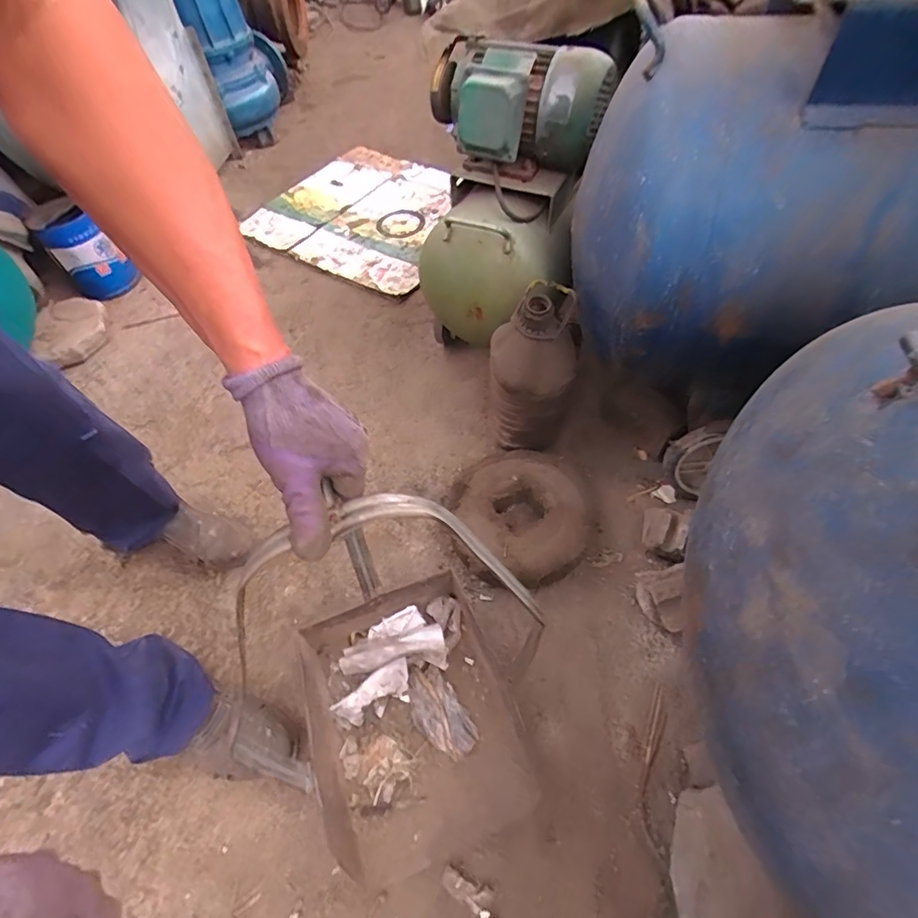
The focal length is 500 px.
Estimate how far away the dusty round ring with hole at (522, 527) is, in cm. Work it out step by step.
Edges: (481, 461), (579, 562)
True size ~ 24.9 cm
Apparent size = sqrt((579 - 481)**2 + (562 - 461)**2) = 141 px
Distance = focal length * true size / apparent size = 500 * 24.9 / 141 = 88.3 cm
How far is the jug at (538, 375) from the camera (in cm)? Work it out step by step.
Edges: (538, 280), (537, 450)
True size ~ 30.2 cm
Apparent size = sqrt((538 - 537)**2 + (450 - 280)**2) = 170 px
Distance = focal length * true size / apparent size = 500 * 30.2 / 170 = 88.8 cm
